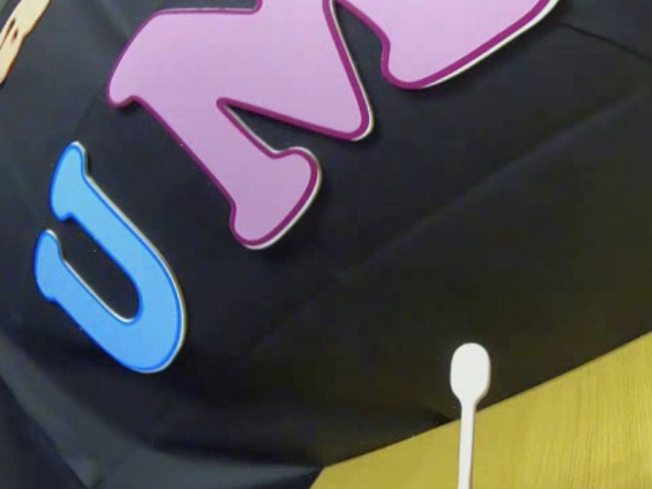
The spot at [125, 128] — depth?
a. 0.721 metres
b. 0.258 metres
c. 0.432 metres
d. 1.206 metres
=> c.
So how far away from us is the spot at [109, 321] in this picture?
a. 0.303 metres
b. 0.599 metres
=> b.
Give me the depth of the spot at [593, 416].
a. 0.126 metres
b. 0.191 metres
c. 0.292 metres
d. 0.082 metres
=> c.
